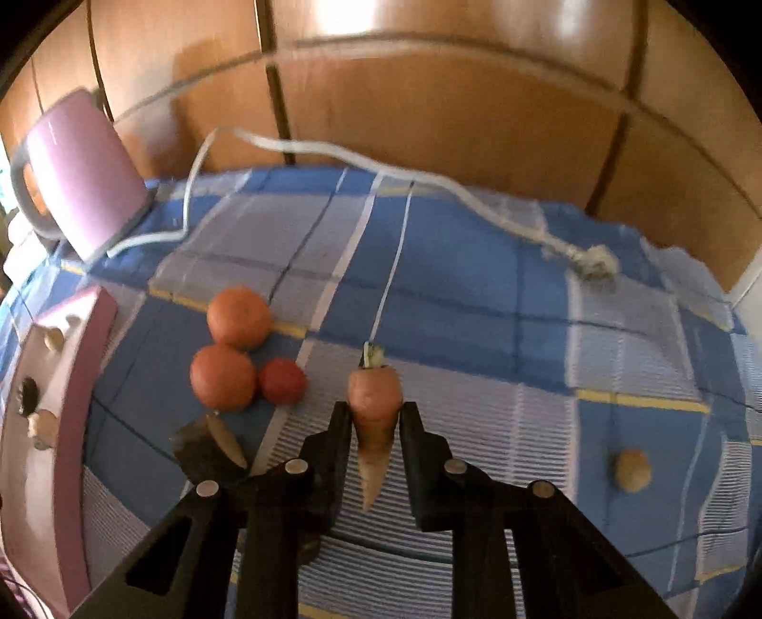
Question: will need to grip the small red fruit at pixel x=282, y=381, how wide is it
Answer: The width of the small red fruit at pixel x=282, y=381 is 1.1in.

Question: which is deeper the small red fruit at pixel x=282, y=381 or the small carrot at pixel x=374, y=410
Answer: In this photo, of the small red fruit at pixel x=282, y=381 and the small carrot at pixel x=374, y=410, the more distant one is the small red fruit.

